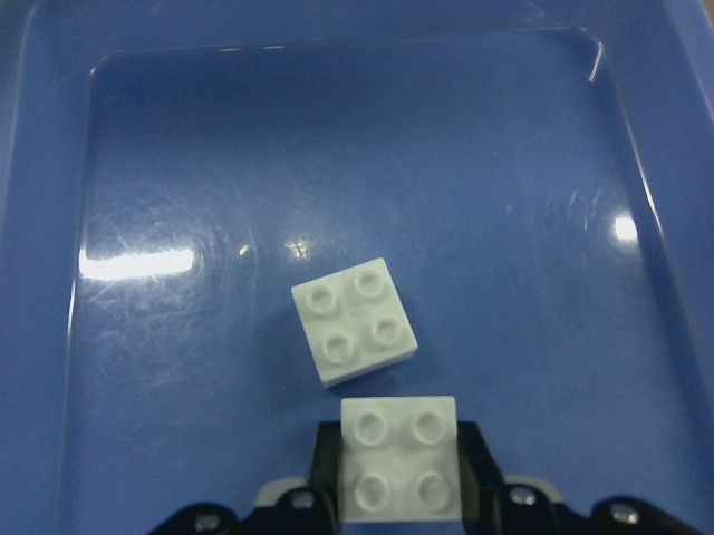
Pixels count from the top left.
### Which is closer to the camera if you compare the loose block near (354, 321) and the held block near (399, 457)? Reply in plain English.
Of the two, the loose block near (354, 321) and the held block near (399, 457), the one nearest the camera is the held block.

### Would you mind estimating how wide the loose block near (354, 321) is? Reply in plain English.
The breadth of the loose block near (354, 321) is about 32 mm.

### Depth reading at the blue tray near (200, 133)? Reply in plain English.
From where the picture was taken, the blue tray near (200, 133) is about 209 mm away.

